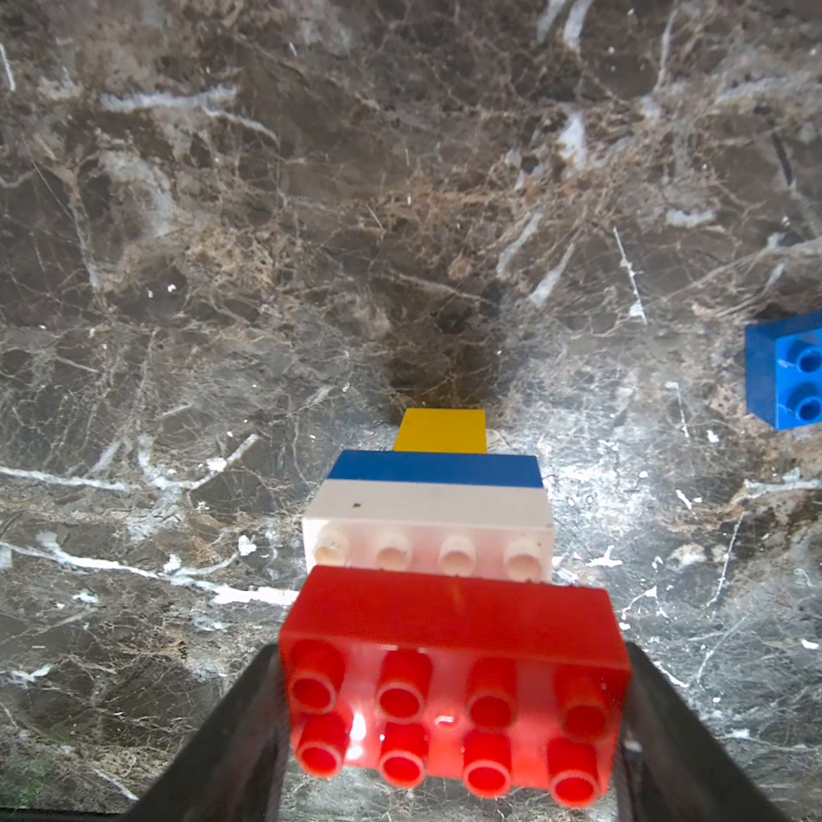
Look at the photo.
How far forward is the blue block at column 811, row 357, measured from the fingertips along where the gripper points? Use millimetres. -> 80 millimeters
Is the blue block at column 811, row 357 to the gripper's left or to its right? -> Right
Given the wrist camera frame, should the end effector be moved up or down to point directly at the blue block at column 811, row 357? -> Up
